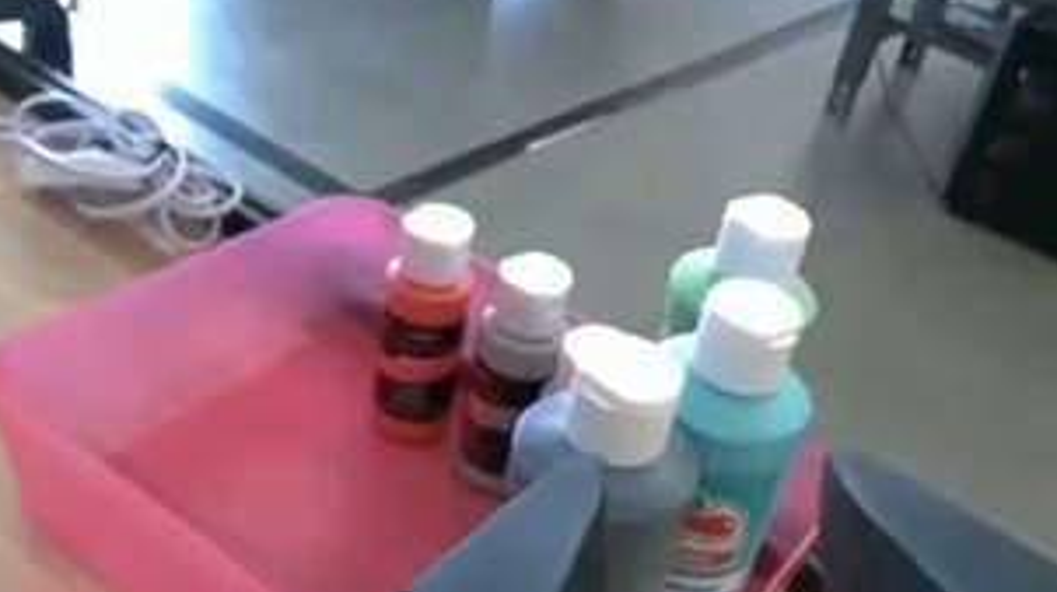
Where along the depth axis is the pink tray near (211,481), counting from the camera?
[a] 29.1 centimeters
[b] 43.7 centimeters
[b] 43.7 centimeters
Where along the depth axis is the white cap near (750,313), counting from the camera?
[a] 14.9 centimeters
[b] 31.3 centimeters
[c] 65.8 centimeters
[b] 31.3 centimeters
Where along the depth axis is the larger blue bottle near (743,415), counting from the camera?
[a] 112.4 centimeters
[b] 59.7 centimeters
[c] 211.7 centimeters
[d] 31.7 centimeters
[d] 31.7 centimeters
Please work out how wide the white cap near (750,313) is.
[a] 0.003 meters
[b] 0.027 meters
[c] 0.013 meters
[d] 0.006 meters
[b] 0.027 meters
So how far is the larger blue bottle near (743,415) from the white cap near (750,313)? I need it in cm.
2.8 centimeters
